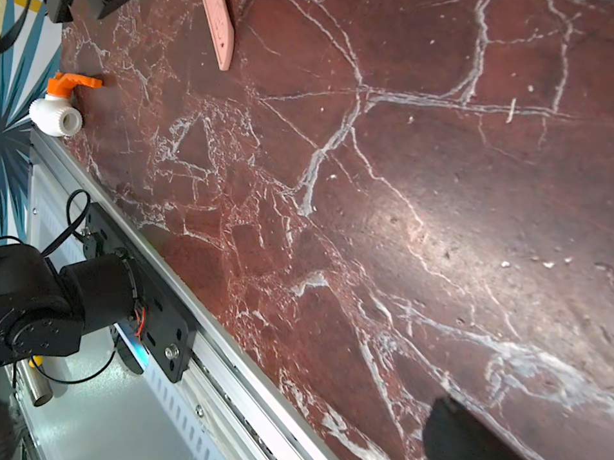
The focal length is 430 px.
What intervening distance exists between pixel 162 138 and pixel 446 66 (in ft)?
0.778

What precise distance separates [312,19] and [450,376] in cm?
18.6

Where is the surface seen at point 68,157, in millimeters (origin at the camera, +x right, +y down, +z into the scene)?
(-296, -82, 488)

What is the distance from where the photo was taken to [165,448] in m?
0.440

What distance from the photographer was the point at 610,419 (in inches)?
8.05

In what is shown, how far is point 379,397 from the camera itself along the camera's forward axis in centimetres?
26.9

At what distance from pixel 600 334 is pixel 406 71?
0.125 meters

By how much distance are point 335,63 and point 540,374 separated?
0.531 ft

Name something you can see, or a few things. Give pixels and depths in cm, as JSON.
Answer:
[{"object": "small white-and-orange plastic valve", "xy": [56, 116], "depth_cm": 42.0}]

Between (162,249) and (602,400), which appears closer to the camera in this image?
(602,400)

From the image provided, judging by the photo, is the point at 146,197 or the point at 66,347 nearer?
the point at 66,347

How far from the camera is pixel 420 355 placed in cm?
24.8

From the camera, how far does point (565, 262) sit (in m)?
0.200

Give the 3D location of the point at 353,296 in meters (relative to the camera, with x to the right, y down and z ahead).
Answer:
(0.023, 0.034, 0.266)

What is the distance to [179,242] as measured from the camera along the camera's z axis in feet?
1.205

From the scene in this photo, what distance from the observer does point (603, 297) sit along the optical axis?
19.5 centimetres

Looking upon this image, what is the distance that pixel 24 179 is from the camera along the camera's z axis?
23.22 inches

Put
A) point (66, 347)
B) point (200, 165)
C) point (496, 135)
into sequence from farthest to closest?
point (66, 347), point (200, 165), point (496, 135)
